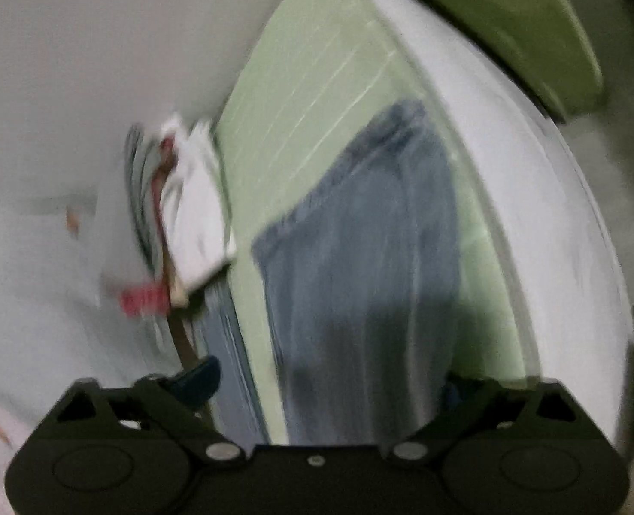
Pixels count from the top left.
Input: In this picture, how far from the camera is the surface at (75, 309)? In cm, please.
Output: 48.2
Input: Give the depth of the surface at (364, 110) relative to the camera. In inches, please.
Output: 7.1
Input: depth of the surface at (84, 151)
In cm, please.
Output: 43.8
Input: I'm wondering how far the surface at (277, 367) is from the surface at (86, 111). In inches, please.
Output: 18.4
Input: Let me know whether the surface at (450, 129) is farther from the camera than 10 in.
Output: no
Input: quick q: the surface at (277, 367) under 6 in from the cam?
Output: no
